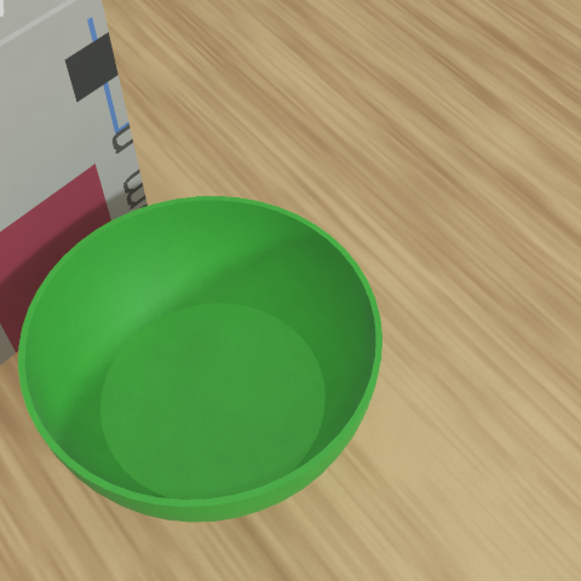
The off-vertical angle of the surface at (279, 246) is 14°.
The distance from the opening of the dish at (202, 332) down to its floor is 4 cm.
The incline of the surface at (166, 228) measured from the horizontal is 82°.
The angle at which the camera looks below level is 55°.
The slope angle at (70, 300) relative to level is 77°.
